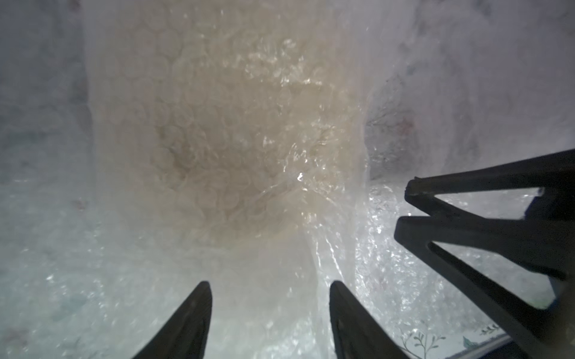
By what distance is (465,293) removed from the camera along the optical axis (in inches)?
3.56

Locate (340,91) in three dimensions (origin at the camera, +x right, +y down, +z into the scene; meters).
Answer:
(0.040, -0.051, 0.127)

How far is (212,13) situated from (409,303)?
0.252 m

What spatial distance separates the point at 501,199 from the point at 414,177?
107 mm

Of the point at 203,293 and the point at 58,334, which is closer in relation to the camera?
the point at 203,293

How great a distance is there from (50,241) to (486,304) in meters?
0.218

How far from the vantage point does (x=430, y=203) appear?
12.8cm

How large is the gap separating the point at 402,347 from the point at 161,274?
0.221 m

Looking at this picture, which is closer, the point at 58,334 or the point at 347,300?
the point at 347,300

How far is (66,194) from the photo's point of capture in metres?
0.110

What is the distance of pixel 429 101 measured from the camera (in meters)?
0.140

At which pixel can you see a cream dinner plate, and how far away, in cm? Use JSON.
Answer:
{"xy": [233, 139], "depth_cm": 12.0}

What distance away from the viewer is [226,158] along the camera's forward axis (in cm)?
12.2

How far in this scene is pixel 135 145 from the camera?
11.1 centimetres

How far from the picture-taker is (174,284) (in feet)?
0.432

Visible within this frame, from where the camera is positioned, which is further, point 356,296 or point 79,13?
point 356,296

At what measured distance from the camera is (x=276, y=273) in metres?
0.144

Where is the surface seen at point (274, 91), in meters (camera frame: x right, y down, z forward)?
(-0.001, -0.048, 0.119)
